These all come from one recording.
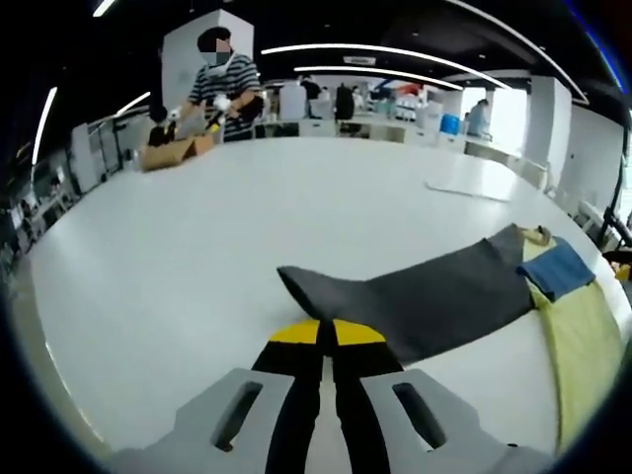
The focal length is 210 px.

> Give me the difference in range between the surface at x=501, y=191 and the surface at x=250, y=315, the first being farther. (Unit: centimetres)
~28.7 cm
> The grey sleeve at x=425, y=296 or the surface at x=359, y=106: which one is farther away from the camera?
the surface at x=359, y=106
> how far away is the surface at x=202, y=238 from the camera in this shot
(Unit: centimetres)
~29.4 cm
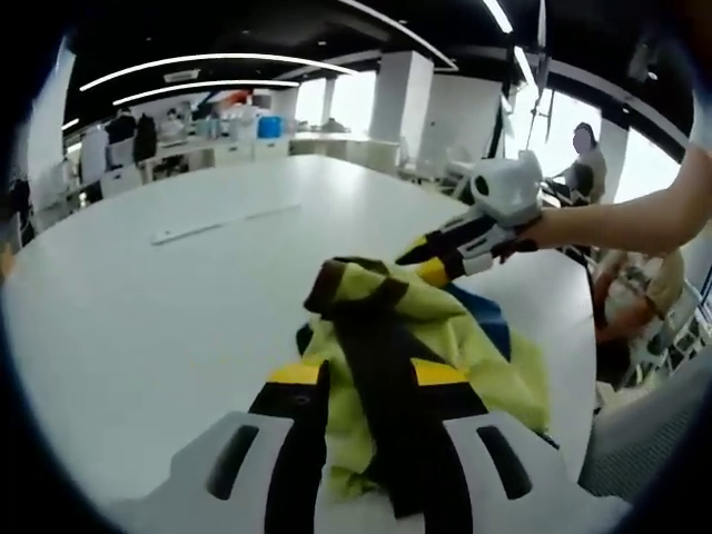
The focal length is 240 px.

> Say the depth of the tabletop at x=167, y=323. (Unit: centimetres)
~16.4 cm
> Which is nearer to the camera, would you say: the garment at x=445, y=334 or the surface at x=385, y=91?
the garment at x=445, y=334
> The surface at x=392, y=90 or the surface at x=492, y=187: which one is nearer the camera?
the surface at x=492, y=187
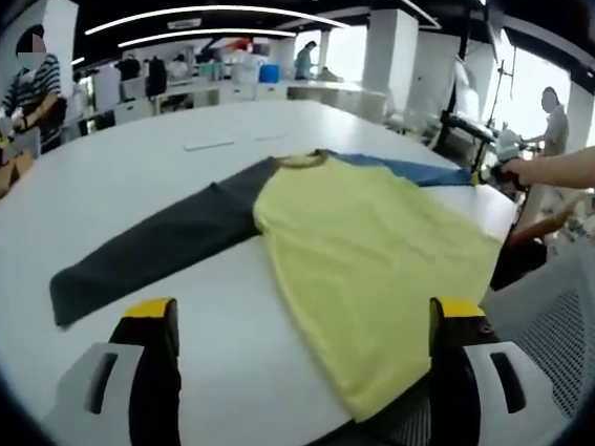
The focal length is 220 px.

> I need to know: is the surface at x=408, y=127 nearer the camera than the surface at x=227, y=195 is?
no
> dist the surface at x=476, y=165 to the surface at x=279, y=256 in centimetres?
~198.3 cm
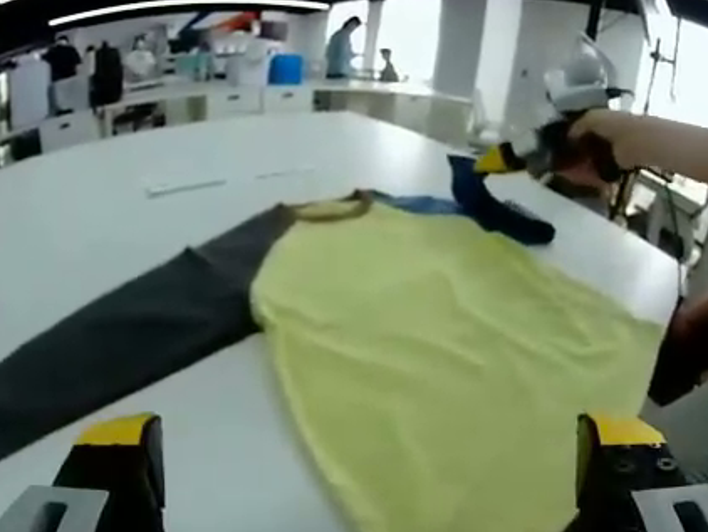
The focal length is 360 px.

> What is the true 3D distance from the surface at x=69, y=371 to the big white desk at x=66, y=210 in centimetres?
~36.6 cm
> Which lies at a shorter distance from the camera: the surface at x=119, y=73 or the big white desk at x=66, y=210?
the big white desk at x=66, y=210
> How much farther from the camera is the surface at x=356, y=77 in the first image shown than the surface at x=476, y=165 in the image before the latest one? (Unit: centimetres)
330.4 cm
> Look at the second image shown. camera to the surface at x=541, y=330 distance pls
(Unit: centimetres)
~22.6 cm
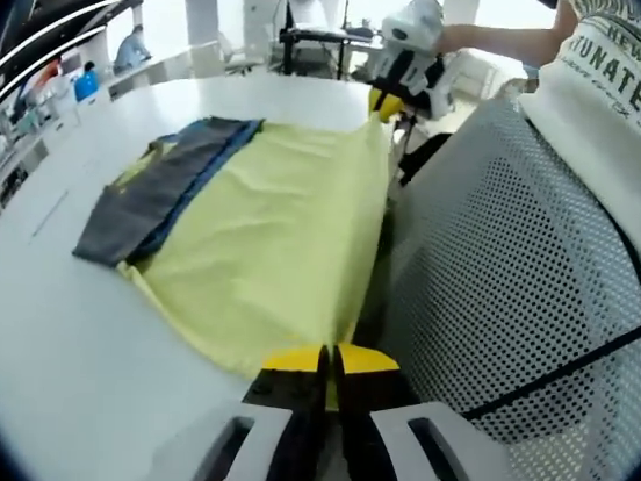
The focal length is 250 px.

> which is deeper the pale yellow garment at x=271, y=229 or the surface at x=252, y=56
the surface at x=252, y=56
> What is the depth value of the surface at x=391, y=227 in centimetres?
~25.1 cm
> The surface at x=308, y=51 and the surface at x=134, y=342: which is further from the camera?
the surface at x=308, y=51
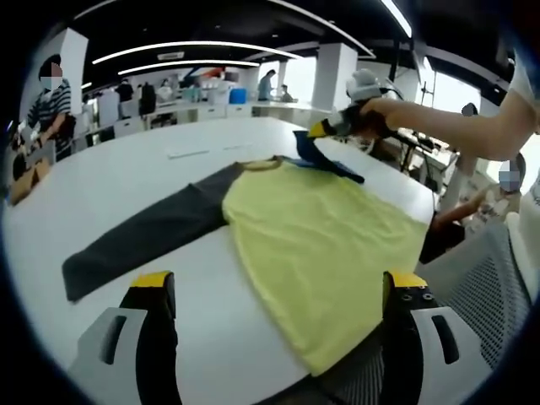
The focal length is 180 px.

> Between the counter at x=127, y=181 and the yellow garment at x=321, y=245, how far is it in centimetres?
~45.7 cm
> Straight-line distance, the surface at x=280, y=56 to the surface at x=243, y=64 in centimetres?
~141.9 cm
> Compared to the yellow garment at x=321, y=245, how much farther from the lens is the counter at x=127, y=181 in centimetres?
~8.1 cm
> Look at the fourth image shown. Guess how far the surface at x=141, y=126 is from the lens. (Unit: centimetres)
~388.9 cm
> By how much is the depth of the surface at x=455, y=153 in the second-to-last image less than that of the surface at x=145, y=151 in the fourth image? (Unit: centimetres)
49.4 cm
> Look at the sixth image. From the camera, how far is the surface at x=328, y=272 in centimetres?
~20.5 cm
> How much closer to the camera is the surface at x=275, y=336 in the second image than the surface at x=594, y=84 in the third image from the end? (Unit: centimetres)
8.9 cm
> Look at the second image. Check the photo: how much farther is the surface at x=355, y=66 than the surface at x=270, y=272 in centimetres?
~370.6 cm
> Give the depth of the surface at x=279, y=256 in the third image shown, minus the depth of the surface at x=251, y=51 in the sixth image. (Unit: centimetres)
-409.6 cm
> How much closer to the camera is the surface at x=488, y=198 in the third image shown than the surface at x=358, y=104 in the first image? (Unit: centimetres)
467.6 cm
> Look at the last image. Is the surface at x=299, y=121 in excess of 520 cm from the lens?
no
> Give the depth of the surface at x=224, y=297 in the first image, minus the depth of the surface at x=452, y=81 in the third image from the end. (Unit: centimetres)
-349.0 cm
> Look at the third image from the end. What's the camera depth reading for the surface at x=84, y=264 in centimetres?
~30.7 cm
